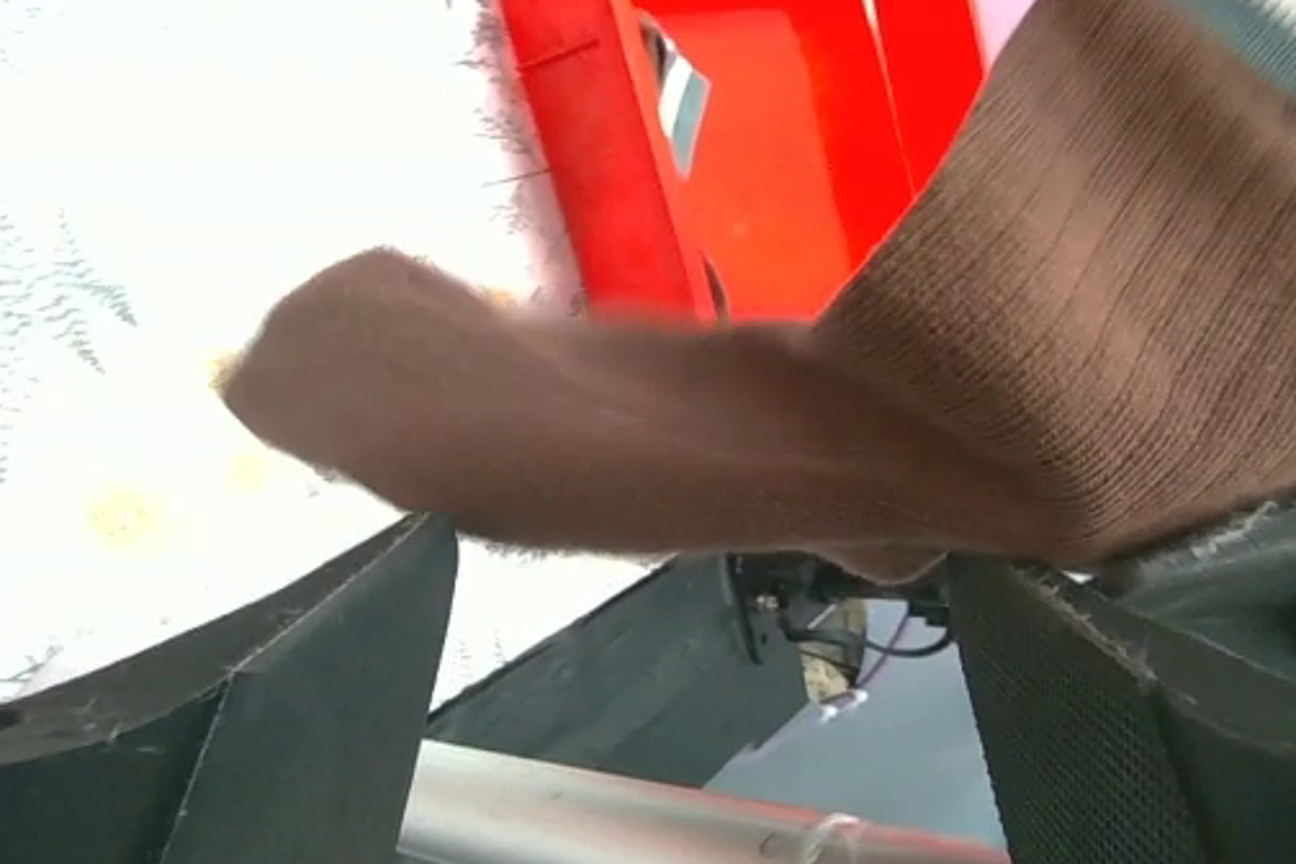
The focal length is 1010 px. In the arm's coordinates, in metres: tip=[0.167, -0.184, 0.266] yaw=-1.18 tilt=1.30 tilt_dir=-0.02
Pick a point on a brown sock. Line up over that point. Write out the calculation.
Brown sock: at (1171, 299)
Where the gripper would land: (693, 540)
Offset right in the picture ≈ 0.001 m
Offset up in the picture ≈ 0.024 m
Picture right, in the arm's axes = (cos(yaw), sin(yaw)) = (cos(-1.18), sin(-1.18)) = (0.381, -0.925)
Picture up, in the arm's axes = (-sin(yaw), cos(yaw)) = (0.925, 0.381)
Move = offset right × picture right + offset up × picture up = 0.001 × (0.381, -0.925) + 0.024 × (0.925, 0.381) = (0.023, 0.008) m
Target = tip + move = (0.167, -0.184) + (0.023, 0.008) = (0.190, -0.176) m
Distance to move = √(0.023² + 0.008²) = 0.024 m
Lined up to begin with (within 0.02 m)? 0.024 ≥ 0.02, so no
